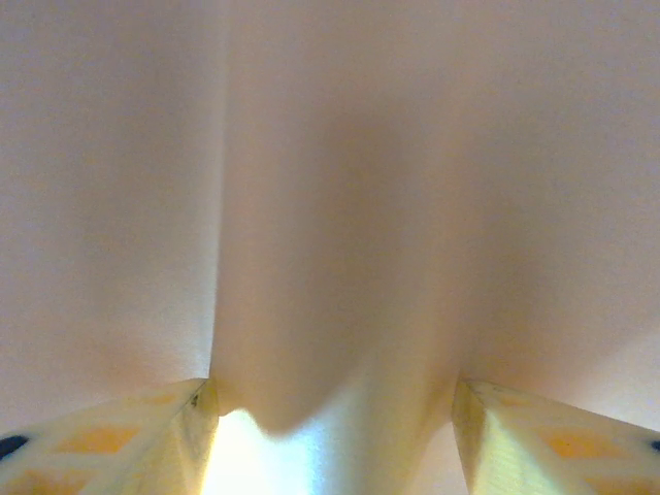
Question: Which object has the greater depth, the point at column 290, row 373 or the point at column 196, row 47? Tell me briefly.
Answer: My answer is the point at column 290, row 373.

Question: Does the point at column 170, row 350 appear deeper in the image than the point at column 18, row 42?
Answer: yep

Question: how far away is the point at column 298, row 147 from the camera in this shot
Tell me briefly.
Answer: Its depth is about 7.3 cm.

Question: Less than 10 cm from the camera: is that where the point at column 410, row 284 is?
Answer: yep

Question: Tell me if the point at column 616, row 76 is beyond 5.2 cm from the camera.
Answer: yep

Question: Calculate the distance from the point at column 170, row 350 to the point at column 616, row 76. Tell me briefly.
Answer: I get 10.0 cm.

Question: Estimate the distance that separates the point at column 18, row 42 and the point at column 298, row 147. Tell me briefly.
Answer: Looks like 5.0 cm.

